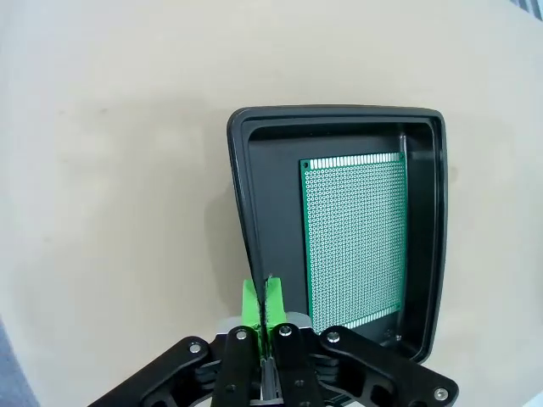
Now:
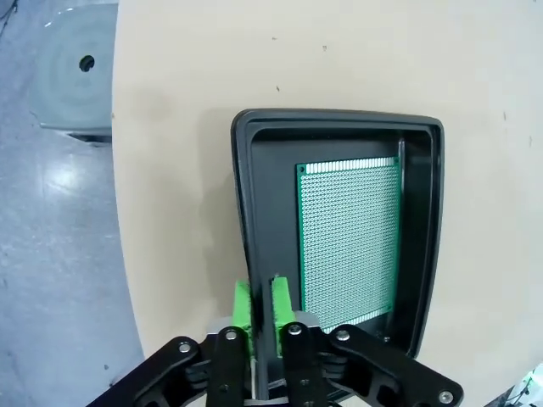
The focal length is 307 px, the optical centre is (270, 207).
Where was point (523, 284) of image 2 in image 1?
[454, 351]
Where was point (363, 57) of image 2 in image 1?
[149, 109]
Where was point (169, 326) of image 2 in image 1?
[26, 353]
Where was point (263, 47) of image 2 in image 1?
[53, 122]
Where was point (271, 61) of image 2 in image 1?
[59, 134]
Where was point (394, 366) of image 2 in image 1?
on the gripper
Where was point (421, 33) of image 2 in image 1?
[238, 59]
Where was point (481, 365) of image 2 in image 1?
out of view
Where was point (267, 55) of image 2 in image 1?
[56, 129]
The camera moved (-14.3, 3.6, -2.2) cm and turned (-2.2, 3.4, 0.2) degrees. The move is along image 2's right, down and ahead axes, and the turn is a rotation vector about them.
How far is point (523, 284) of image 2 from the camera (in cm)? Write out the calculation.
Match in image 1: (454, 351)
Lens distortion: too large to triangulate
Depth by eye ≈ 27.5 cm
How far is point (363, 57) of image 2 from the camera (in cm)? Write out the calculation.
Match in image 1: (149, 109)
Lens distortion: too large to triangulate
Depth by eye ≈ 18.0 cm
